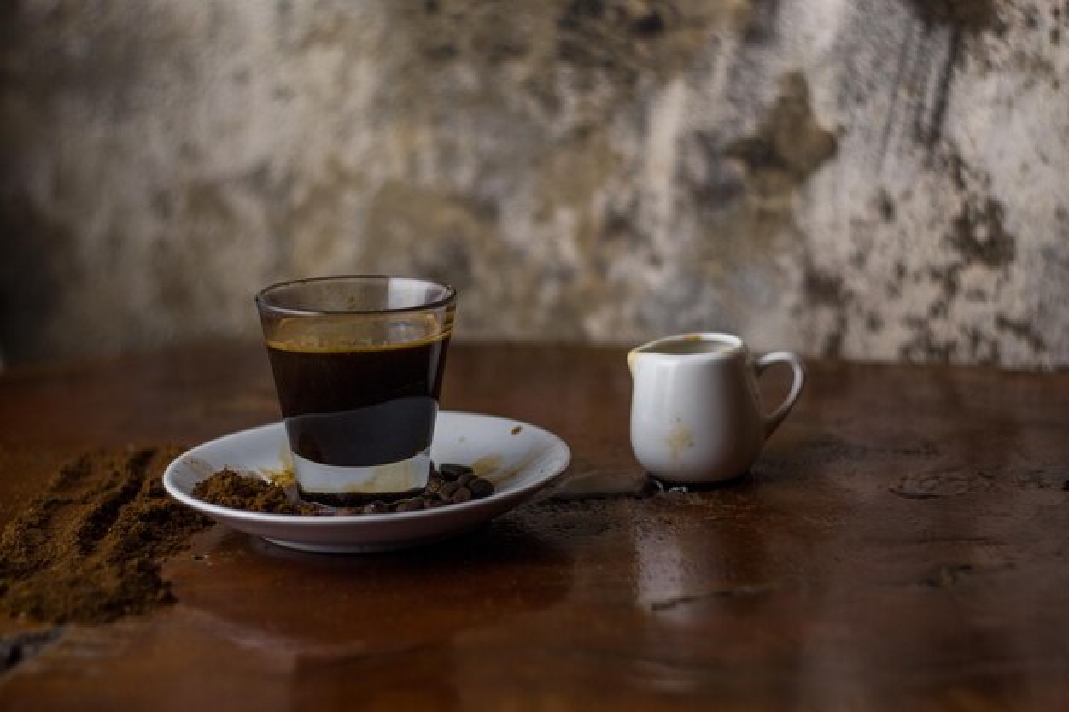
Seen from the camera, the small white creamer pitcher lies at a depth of 752 mm.
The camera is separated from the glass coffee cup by 695 mm.
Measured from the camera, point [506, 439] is 772 mm away.
